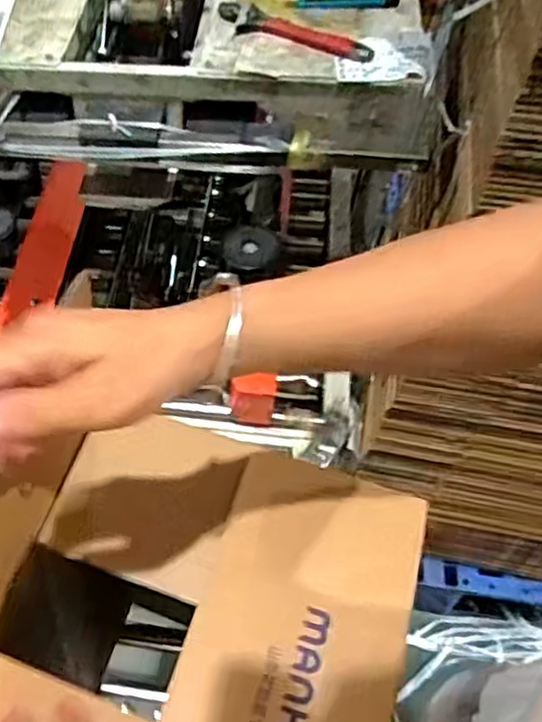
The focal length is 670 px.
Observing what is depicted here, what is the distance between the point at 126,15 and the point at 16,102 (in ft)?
0.604

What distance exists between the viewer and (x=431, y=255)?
345 millimetres

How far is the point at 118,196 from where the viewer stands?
847 mm

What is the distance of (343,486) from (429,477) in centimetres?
65.8

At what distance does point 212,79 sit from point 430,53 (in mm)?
241

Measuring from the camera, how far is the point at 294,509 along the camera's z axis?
1.590ft

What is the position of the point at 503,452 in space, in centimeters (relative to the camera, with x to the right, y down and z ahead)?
(32.5, 14.5, 105.9)

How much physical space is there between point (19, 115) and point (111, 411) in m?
0.680

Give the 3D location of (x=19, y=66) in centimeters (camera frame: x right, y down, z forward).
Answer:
(-30.2, -33.9, 79.0)

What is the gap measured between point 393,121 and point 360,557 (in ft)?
1.853

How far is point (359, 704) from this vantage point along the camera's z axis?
15.90 inches

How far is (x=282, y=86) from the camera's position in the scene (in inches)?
32.49

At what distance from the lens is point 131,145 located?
0.796m

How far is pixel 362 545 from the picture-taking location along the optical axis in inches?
18.63

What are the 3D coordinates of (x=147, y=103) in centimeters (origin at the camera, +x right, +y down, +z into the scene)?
(-15.8, -29.9, 82.7)

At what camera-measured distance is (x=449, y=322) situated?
0.335m

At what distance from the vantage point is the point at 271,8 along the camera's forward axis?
90.1cm
